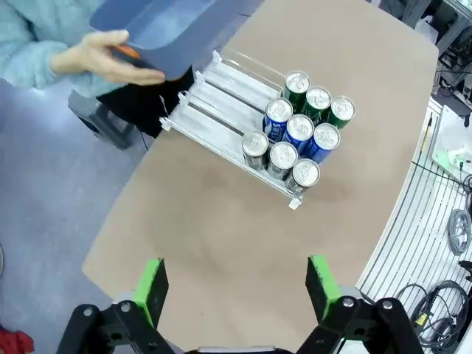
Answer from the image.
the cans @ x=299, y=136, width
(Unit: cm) 4.6 cm
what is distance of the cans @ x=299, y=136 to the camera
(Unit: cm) 47.5 cm
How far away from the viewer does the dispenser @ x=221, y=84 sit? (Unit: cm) 65.1 cm
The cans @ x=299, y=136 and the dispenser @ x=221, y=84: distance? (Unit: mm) 286 mm
